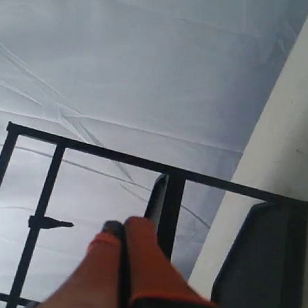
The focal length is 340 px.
Still short of the small black prong at column 52, row 223 after the jaws advance 200 millimetres straight ahead? Yes or no?
yes

Give the lateral move that would center the gripper on the small black prong at column 52, row 223. Measure in millimeters.
83 millimetres left

